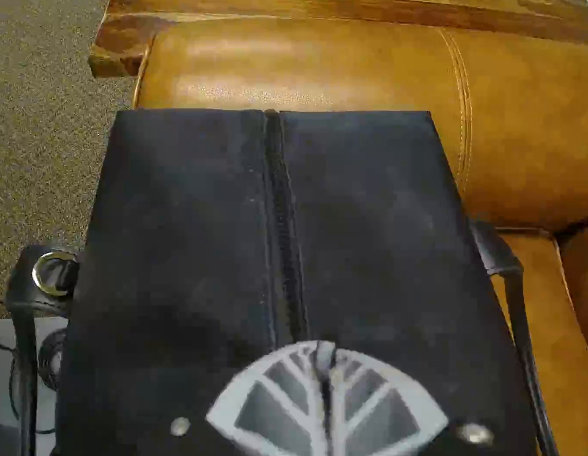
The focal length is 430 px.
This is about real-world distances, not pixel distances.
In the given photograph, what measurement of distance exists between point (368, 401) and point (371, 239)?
103 millimetres

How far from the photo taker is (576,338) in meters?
0.474

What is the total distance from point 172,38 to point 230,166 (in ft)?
1.065

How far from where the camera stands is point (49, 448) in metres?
0.730

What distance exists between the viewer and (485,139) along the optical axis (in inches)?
17.43

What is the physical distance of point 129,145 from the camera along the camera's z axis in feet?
0.668

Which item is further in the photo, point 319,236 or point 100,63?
point 100,63

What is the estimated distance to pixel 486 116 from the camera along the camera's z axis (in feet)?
1.448

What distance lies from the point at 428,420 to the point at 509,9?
110.4 centimetres

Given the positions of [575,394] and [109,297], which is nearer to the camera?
[109,297]

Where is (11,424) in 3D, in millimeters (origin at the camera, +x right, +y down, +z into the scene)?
(-542, 372, 747)

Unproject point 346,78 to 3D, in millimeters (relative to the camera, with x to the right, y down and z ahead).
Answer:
(54, -156, 434)

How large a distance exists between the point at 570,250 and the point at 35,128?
1389 mm

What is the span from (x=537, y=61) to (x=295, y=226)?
460mm

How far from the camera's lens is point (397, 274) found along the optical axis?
0.173 metres

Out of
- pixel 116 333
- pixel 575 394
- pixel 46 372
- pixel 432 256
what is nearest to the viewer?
pixel 116 333

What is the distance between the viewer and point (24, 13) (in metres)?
1.521

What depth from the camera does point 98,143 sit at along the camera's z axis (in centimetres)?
121.5

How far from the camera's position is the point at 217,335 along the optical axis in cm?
15.5

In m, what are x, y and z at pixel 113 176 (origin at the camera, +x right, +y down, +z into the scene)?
(-0.083, -0.024, 0.194)

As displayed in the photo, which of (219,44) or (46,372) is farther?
(46,372)

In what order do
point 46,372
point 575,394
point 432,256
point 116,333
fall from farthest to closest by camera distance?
point 46,372
point 575,394
point 432,256
point 116,333

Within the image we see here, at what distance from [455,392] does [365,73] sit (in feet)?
1.202
